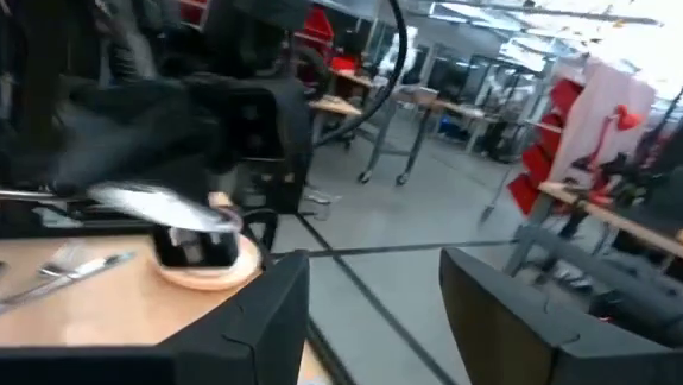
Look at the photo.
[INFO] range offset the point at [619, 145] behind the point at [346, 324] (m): 0.4
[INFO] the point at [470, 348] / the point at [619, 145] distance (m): 2.9
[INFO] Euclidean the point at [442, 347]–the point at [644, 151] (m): 1.7
